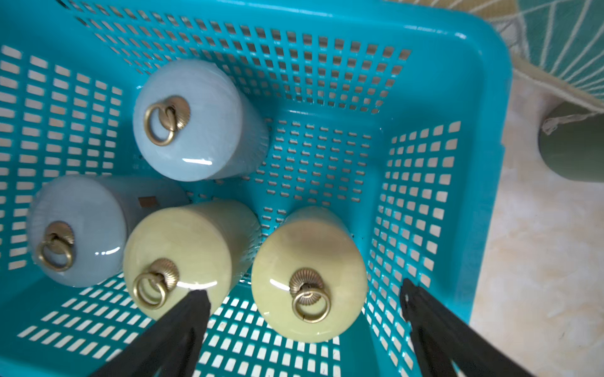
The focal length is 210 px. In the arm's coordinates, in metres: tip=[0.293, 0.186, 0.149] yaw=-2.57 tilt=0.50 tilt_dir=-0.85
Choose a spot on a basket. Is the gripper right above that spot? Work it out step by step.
Basket: pixel (376, 84)
Spot straight below the gripper: (309, 273)
Error right in the image ~ 0.051 m
Error up in the image ~ 0.130 m
Image right, in the arm's axes = (cos(yaw), sin(yaw)) = (cos(-2.57), sin(-2.57)) = (-0.841, -0.541)
Image up, in the arm's axes = (-sin(yaw), cos(yaw)) = (0.541, -0.841)
Move = error right * image right + error up * image up = 0.051 * (-0.841, -0.541) + 0.130 * (0.541, -0.841) = (0.027, -0.137) m
Goal = tip + move = (0.293, 0.186) + (0.027, -0.137) = (0.320, 0.049) m
Length of the move = sqrt(0.027**2 + (-0.137)**2) = 0.140 m
Lined up (within 0.02 m)? 0.140 >= 0.02, so no
